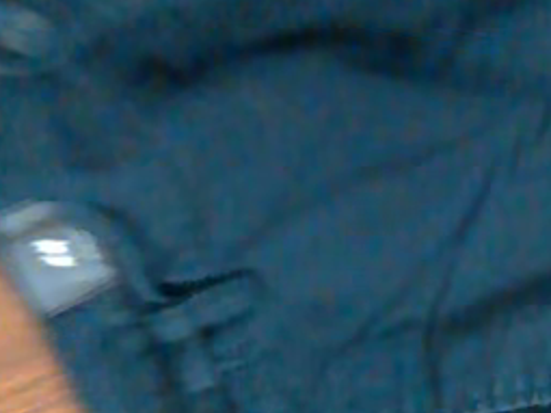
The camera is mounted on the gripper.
> Depth of the point at x=264, y=59 from the viewer? (in cm) Return JSON.
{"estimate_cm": 27.2}
> Report the point-to-point distance between the point at x=463, y=74 and the point at x=407, y=61. (in cm) Return JSON.
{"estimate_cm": 2.4}
> depth from camera for the point at x=115, y=312
(in cm) Return JSON.
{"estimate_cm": 25.6}
> Camera-to-point at x=407, y=61 range? (in cm) Return JSON.
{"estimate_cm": 27.8}
